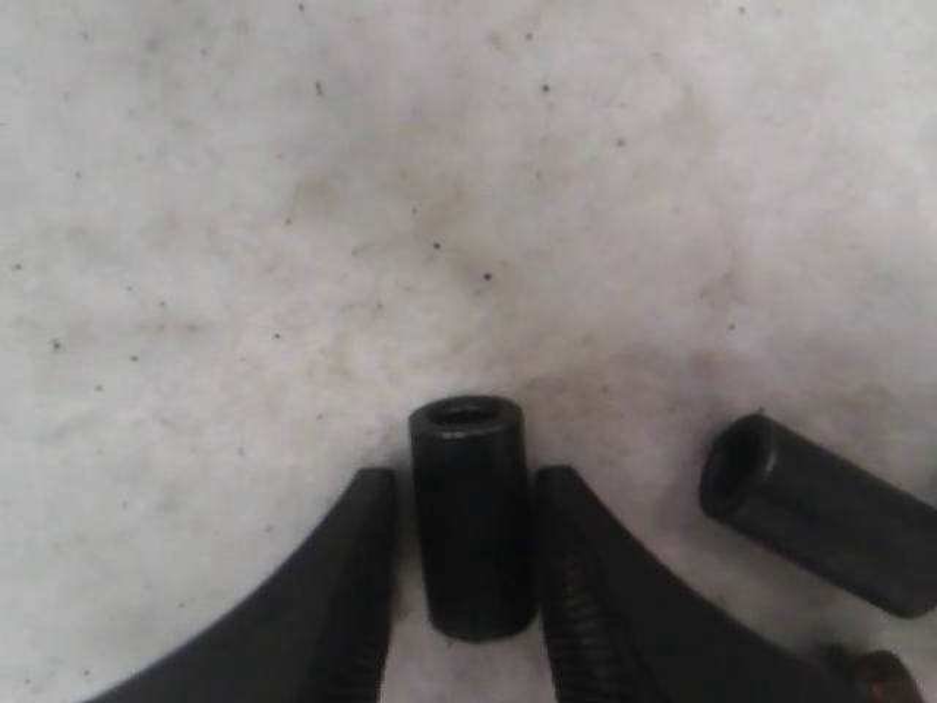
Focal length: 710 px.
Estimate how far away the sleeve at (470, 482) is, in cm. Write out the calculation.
Physical size: about 3.7 cm
Edge pixels: (462, 396), (486, 640)
Apparent size = sqrt((486 - 462)^2 + (640 - 396)^2) = 245 px
Distance = focal length * physical size / apparent size = 710 * 3.7 / 245 = 10.7 cm
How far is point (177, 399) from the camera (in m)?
0.118
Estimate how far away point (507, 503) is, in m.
0.106
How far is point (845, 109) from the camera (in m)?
0.107
